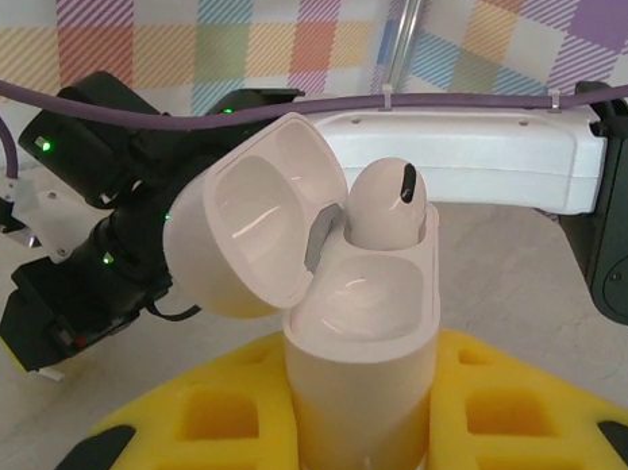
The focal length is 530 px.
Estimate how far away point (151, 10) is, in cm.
66.8
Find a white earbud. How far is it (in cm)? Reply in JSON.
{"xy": [386, 204], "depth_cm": 9.3}
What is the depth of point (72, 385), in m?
0.406
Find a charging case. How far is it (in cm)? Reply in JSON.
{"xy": [257, 245], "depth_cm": 7.2}
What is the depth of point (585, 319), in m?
0.620
